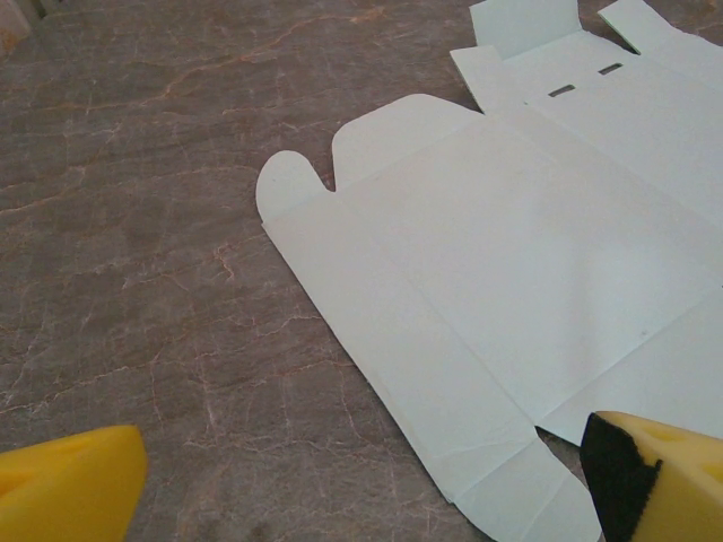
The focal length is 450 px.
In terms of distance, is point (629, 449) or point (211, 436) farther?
point (211, 436)

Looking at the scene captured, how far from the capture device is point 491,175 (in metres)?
0.23

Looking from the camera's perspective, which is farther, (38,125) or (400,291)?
(38,125)

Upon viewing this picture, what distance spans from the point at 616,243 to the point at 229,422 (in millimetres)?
185

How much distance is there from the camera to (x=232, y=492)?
0.15m

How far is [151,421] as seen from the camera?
0.16m

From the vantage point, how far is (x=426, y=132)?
0.850 feet

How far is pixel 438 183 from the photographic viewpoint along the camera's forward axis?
233 mm

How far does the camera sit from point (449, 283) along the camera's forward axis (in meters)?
0.20

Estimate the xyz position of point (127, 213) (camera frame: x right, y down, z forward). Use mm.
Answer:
(-119, -30, 229)

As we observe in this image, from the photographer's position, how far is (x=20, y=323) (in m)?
0.19

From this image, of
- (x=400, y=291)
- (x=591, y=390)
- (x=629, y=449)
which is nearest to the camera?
(x=629, y=449)

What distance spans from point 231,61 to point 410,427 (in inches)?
11.17

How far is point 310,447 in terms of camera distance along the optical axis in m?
0.16

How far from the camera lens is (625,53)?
11.91 inches

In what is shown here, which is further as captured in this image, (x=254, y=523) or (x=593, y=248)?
(x=593, y=248)

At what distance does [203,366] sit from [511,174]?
0.586ft

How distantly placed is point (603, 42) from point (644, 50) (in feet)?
0.09

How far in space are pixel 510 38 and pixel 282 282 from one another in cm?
24.2

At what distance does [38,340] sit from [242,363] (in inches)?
3.53

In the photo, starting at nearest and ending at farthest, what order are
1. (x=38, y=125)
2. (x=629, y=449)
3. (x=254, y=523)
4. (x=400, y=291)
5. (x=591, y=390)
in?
(x=629, y=449) → (x=254, y=523) → (x=591, y=390) → (x=400, y=291) → (x=38, y=125)

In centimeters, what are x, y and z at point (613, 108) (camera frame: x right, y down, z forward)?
(15.6, -9.9, 26.6)

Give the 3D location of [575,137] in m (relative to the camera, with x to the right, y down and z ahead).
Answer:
(0.125, -0.077, 0.251)
